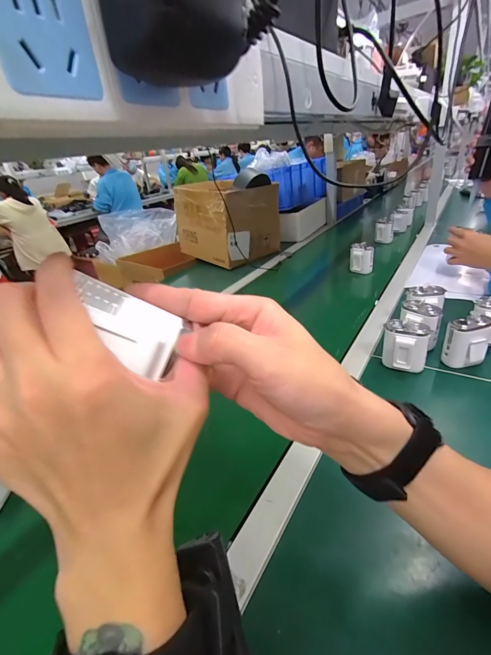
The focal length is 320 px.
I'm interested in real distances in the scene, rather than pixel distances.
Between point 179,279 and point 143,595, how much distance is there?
1.14m

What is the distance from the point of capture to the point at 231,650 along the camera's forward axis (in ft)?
0.55

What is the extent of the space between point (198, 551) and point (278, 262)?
105.7cm

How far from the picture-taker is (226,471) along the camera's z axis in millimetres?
392

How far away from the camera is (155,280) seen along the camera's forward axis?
3.954 feet

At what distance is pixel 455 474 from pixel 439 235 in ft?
4.12

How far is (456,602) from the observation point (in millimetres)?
298

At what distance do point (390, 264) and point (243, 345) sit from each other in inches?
50.43

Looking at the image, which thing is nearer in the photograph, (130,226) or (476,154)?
(476,154)

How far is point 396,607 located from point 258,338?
0.32 meters

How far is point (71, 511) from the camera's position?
5.64 inches

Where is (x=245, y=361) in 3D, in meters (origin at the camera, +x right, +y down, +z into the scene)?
(0.000, 0.018, 0.164)

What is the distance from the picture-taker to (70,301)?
0.15 m

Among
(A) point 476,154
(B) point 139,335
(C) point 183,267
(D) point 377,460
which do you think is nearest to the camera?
(B) point 139,335

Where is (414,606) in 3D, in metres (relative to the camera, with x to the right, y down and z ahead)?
(0.159, 0.263, 0.297)

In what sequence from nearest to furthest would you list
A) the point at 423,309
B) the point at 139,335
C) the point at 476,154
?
1. the point at 139,335
2. the point at 423,309
3. the point at 476,154

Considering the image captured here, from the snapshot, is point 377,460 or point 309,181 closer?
point 377,460

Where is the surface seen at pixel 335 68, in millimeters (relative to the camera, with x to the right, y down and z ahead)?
(105, -303, 369)

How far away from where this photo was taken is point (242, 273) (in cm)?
115.9

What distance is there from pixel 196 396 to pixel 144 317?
2.17 inches

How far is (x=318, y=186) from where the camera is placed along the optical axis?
58.16 inches

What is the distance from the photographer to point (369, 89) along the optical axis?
0.47 metres

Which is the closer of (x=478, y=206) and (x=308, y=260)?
(x=308, y=260)
